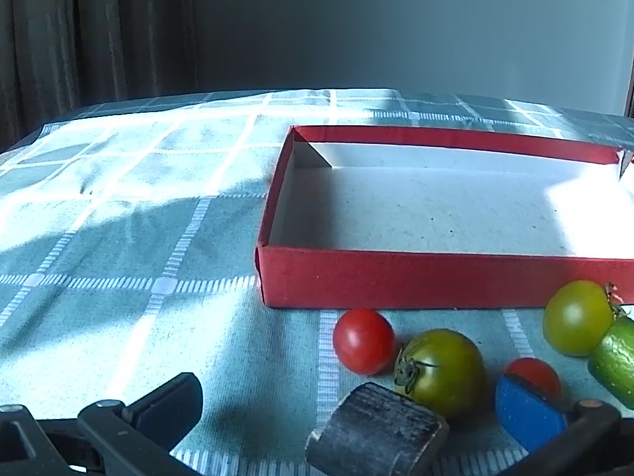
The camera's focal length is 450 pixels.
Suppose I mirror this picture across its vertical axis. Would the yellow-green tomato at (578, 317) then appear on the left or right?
left
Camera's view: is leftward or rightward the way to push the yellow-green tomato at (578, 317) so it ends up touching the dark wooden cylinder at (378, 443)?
leftward
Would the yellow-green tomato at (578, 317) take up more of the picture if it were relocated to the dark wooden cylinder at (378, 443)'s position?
yes
